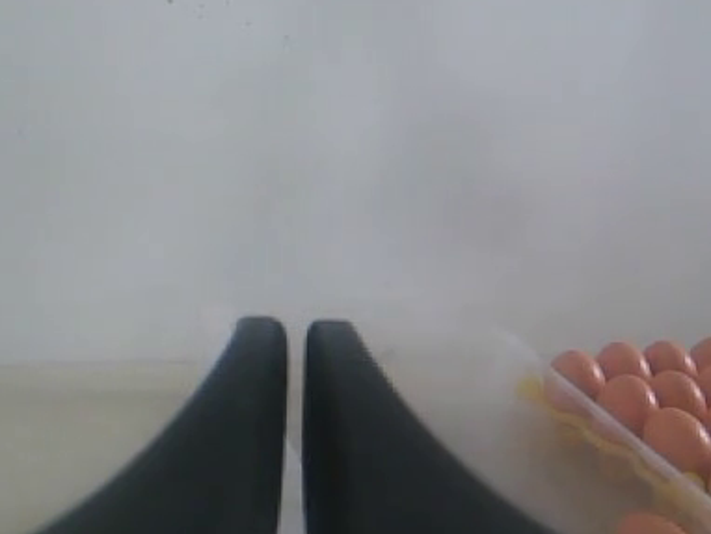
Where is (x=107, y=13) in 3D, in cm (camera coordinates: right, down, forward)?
(-16.1, -16.4, 57.5)

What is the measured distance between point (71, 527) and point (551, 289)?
0.71 m

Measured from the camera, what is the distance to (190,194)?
63.9 centimetres

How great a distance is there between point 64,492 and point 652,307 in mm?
496

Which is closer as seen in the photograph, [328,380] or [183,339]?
[328,380]

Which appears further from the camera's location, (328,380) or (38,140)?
(38,140)

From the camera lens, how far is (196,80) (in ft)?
2.00

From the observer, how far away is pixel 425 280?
0.72 m

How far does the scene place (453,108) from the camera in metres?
0.67

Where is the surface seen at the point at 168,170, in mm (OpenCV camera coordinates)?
(-130, -67, 627)

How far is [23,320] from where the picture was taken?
0.64m

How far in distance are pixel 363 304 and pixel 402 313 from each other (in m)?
0.03

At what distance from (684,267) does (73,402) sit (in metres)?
0.50

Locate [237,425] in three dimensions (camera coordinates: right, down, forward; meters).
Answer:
(-0.011, 0.015, 0.088)

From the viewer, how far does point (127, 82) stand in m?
0.60

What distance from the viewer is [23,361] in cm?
65.4

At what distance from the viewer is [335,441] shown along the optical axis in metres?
0.09

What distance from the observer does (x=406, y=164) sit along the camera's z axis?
677mm

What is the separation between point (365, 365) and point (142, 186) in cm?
55.1

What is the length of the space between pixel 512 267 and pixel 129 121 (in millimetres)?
322
